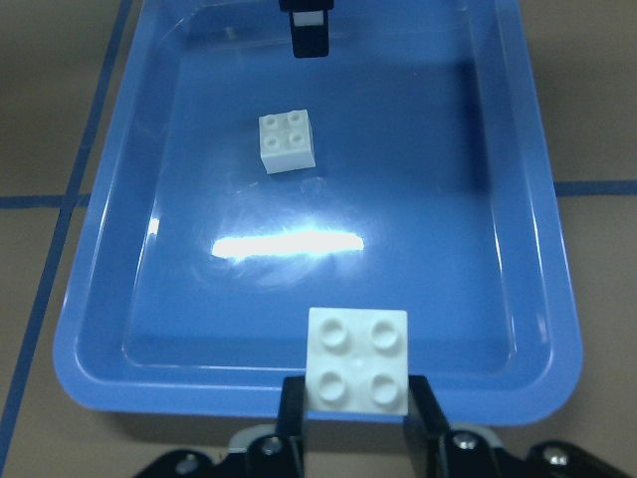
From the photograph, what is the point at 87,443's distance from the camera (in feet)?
0.837

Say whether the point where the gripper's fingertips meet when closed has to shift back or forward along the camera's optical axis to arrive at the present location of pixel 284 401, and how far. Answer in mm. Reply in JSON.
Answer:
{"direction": "back", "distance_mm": 19}

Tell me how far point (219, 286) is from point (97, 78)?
0.712 feet

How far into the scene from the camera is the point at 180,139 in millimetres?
330

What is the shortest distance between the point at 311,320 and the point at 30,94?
1.166 feet

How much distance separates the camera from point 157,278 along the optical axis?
0.288 meters

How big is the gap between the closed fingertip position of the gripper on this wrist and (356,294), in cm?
10.8

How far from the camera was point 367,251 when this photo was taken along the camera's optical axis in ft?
0.900

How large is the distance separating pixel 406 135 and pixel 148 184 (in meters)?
0.175

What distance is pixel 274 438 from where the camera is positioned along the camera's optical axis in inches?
4.55

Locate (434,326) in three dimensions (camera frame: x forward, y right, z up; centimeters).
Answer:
(25.1, 6.2, -4.7)

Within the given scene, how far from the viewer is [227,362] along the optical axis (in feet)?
0.854

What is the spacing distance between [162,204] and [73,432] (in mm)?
145

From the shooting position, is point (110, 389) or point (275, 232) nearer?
point (110, 389)

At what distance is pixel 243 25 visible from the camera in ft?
1.202

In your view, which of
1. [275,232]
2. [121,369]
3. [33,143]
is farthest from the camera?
[33,143]

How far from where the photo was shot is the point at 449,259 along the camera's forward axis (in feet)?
0.869

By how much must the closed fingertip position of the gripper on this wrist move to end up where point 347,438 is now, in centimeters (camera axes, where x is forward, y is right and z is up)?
(7.6, 0.2, -4.4)

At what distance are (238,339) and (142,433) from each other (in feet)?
0.234

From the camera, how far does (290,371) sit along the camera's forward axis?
0.825ft

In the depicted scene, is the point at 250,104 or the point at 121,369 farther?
the point at 250,104

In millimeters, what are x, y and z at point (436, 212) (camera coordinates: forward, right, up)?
(278, 70, 16)

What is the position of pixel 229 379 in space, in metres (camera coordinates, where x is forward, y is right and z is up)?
(0.238, -0.047, -0.072)

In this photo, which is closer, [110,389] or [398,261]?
[110,389]

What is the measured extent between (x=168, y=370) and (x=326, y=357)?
5.84 inches

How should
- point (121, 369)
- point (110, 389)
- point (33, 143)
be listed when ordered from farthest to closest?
point (33, 143) → point (121, 369) → point (110, 389)

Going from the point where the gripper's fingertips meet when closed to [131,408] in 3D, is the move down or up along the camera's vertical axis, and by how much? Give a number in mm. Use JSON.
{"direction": "down", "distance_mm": 26}
